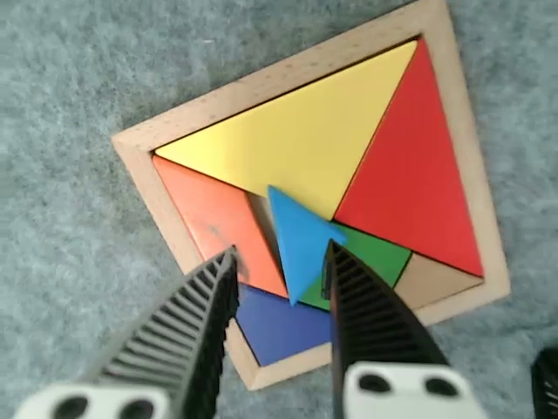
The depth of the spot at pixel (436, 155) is 14.7 cm.
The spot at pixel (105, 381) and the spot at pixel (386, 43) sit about 12.8 cm from each other.
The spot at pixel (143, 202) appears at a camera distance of 15.7 cm.
